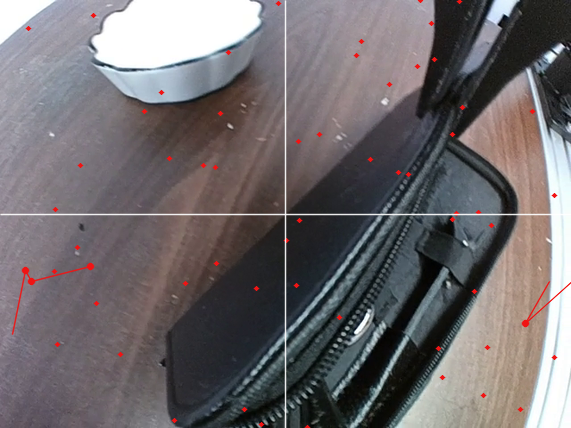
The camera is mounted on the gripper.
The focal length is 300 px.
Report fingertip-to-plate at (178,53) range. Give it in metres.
0.186 m.

